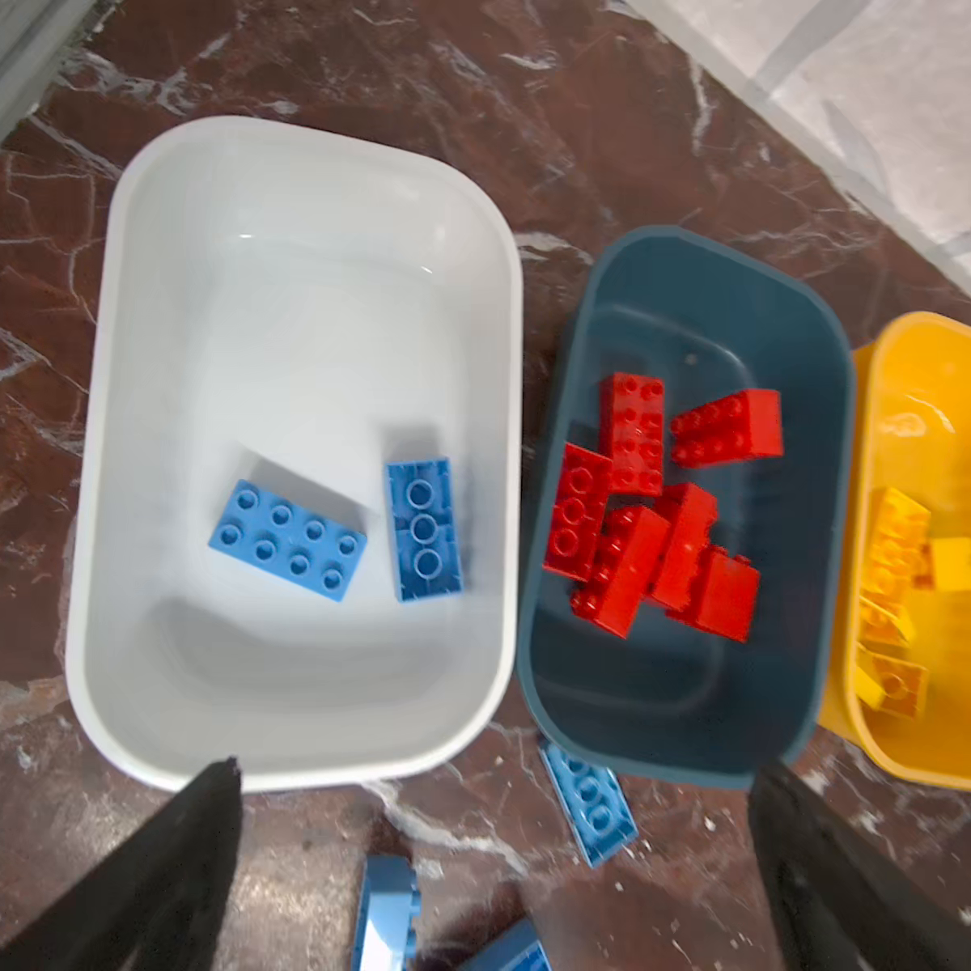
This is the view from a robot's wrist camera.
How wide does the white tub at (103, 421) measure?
16.3 cm
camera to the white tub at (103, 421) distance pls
19.5 cm
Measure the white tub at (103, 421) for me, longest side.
24.5 cm
